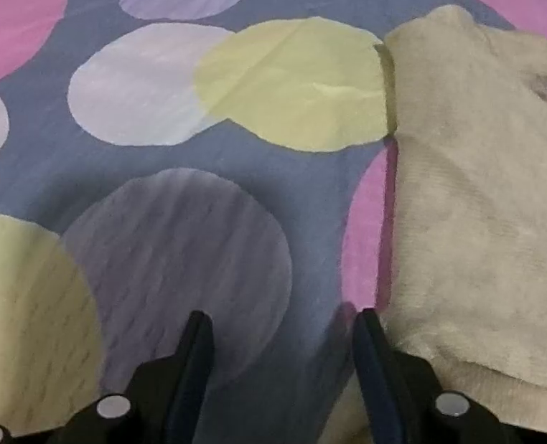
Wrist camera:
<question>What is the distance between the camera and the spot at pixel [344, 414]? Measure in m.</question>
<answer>Looks like 0.100m.</answer>
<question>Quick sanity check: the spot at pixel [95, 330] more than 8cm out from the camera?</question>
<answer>Yep</answer>
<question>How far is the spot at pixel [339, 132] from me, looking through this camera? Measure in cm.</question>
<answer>About 16.3cm.</answer>
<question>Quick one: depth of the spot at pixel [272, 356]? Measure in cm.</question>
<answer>The spot at pixel [272, 356] sits about 11.2cm away.</answer>
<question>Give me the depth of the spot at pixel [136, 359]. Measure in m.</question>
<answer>Looks like 0.108m.</answer>
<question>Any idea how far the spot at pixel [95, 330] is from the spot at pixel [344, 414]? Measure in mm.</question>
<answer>approx 69mm</answer>
